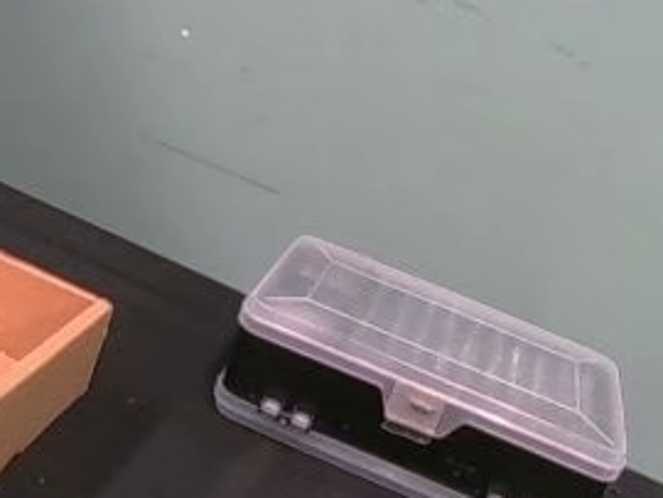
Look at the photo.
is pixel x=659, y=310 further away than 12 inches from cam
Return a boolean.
true
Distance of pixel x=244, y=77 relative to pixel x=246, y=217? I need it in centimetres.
10.9 centimetres
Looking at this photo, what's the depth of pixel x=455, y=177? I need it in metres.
0.709 metres
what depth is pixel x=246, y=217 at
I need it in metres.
0.766 metres
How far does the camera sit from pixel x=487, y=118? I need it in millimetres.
690 millimetres
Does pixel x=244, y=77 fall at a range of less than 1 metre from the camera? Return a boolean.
true
